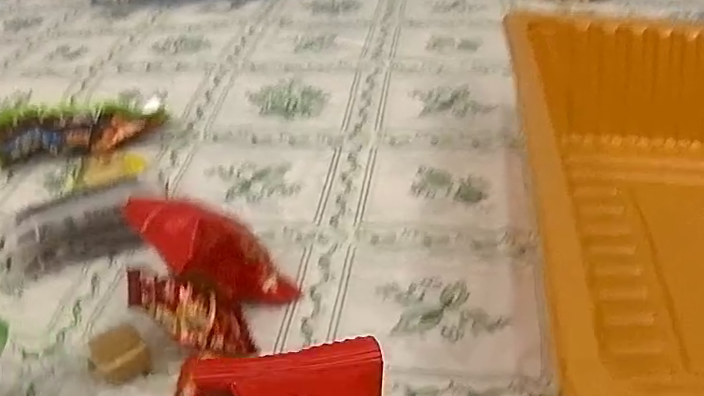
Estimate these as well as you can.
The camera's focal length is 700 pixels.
Q1. Is the red candy packet at (x=205, y=247) more or less of a hazard to an arm working on the right side of the view than to one on the left?
A1. less

Q2. Moving the red candy packet at (x=205, y=247) away from the photo's centre by pushing: which side is the pusher on, left or right?
A2. right

